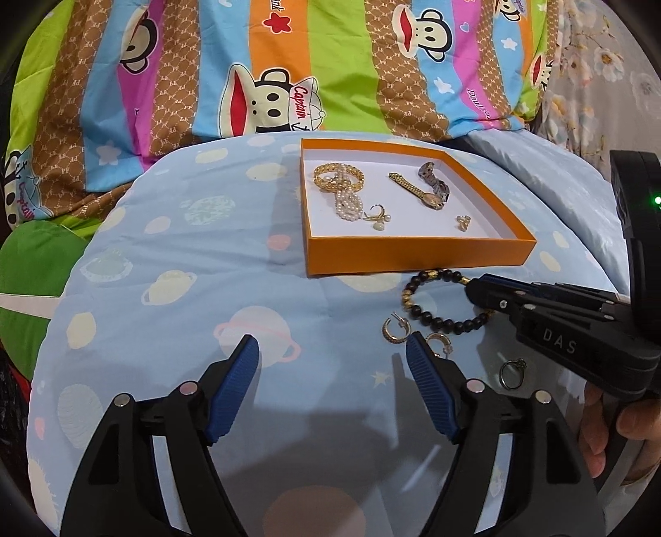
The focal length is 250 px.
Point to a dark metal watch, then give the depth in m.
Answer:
(436, 180), 0.283 m

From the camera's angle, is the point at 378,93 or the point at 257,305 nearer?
the point at 257,305

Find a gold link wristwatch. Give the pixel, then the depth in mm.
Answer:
[417,190], 268 mm

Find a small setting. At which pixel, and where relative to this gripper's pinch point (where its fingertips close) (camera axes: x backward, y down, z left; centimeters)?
(512,374), offset (0.6, 3.5, -12.0)

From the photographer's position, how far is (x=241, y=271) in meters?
0.173

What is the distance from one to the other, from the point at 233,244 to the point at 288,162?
16.2 centimetres

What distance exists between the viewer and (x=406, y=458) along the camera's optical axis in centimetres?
9.6

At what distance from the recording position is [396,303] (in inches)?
6.40

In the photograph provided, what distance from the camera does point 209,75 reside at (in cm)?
36.3

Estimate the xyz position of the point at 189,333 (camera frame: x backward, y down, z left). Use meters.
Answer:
(-0.135, 0.040, 0.086)

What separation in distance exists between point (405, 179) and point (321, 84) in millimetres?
329

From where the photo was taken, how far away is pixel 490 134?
1.543 ft

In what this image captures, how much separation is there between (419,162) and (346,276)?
0.245 m

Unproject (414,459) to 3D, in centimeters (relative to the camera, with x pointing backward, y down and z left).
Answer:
(-9.5, 9.6, -4.2)

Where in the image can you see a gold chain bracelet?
(339,176)

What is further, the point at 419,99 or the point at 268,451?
the point at 419,99

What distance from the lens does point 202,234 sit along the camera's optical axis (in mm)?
197

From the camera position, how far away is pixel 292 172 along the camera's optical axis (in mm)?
282

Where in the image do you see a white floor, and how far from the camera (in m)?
(417, 222), 0.229 m

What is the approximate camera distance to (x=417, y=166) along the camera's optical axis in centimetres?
32.8

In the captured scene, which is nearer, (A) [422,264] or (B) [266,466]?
(B) [266,466]

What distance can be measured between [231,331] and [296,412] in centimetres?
6.1
